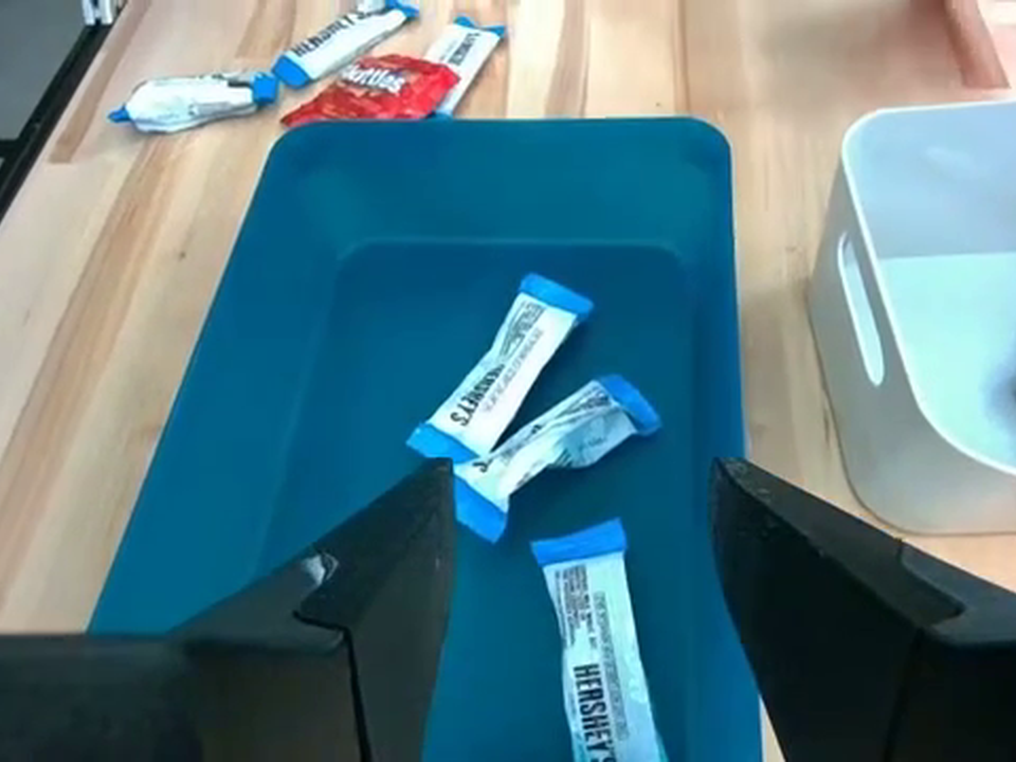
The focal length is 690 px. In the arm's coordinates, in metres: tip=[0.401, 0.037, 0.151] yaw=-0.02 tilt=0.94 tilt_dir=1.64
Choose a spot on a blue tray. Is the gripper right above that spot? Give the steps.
Blue tray: at (265, 403)
Going straight down, the gripper lands at: (616, 660)
Gap right in the image ≈ -0.132 m
Gap up in the image ≈ 0.095 m
Image right, in the arm's axes = (cos(yaw), sin(yaw)) = (cos(-0.02), sin(-0.02)) = (1.000, -0.020)
Image up, in the arm's axes = (-sin(yaw), cos(yaw)) = (0.020, 1.000)
Move = gap right · image right + gap up · image up = -0.132 · (1.000, -0.020) + 0.095 · (0.020, 1.000) = (-0.130, 0.098) m
Target = tip + move = (0.401, 0.037) + (-0.130, 0.098) = (0.271, 0.135) m
Distance to move = √((-0.130)² + 0.098²) = 0.163 m
Lined up (within 0.02 m)? 0.163 ≥ 0.02, so no
